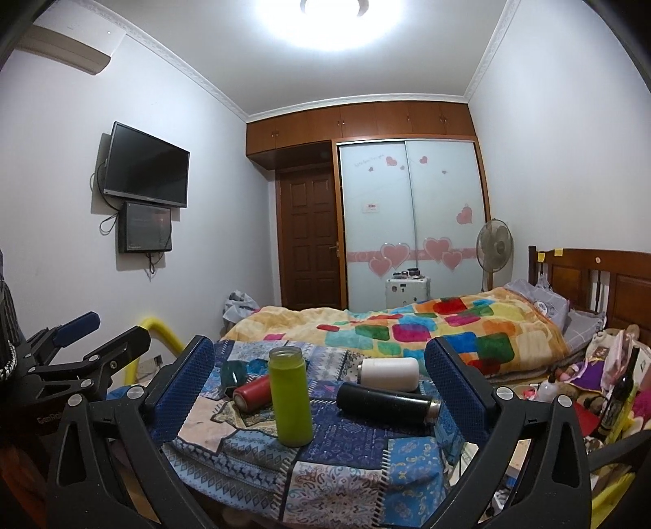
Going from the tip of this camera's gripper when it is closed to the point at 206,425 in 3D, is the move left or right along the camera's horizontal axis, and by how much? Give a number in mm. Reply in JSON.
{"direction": "left", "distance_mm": 224}

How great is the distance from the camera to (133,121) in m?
1.034

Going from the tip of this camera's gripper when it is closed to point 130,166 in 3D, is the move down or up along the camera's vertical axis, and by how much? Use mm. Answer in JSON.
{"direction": "up", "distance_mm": 623}

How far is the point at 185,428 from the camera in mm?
369

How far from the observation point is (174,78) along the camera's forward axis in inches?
50.44

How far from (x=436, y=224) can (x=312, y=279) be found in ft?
5.343

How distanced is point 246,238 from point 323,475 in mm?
2537

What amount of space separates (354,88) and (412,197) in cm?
125.1

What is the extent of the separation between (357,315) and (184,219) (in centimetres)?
139.0

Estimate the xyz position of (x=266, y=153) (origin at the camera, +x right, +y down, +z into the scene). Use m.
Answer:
(-0.583, -1.312, 2.576)

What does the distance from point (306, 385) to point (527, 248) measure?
1920 mm

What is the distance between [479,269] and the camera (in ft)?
6.871

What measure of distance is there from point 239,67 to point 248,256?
1.912 metres

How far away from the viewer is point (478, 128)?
186.9 centimetres

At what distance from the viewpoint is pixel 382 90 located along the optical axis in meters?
2.044

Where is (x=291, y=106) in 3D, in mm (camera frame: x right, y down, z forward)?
(-295, -1805, 2356)

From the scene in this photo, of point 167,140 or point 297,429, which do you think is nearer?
point 297,429

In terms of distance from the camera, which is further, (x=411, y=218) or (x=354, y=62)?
(x=411, y=218)

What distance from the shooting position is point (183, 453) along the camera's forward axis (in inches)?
12.15

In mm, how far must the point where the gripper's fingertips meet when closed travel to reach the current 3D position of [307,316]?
1138

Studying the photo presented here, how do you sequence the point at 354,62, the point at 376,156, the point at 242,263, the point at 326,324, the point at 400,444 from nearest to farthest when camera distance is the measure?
1. the point at 400,444
2. the point at 326,324
3. the point at 354,62
4. the point at 376,156
5. the point at 242,263

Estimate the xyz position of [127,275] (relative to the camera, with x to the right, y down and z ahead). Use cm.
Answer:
(-109.5, 3.2, 113.6)

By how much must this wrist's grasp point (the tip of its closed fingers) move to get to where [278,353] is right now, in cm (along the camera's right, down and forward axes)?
(-6.4, 9.5, 24.7)

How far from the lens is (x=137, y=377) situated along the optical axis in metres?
1.101

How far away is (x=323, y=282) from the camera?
3.112m

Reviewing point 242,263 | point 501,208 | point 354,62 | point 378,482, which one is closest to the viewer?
point 378,482
